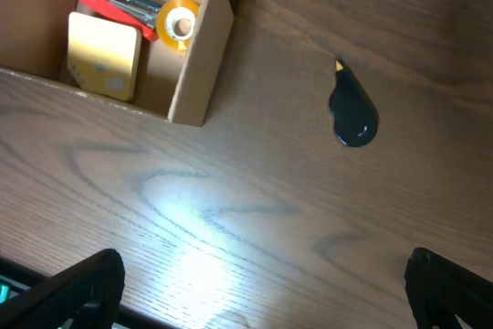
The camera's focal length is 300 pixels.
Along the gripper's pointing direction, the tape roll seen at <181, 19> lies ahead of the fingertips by 29.3 cm.
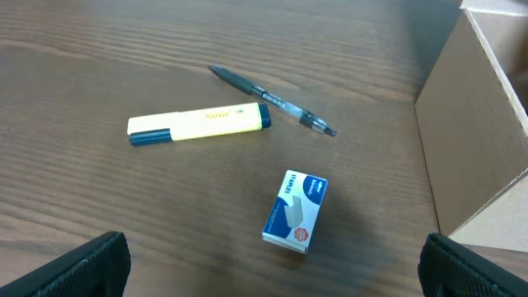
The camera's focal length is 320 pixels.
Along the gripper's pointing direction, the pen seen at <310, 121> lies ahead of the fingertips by 18.4 cm.
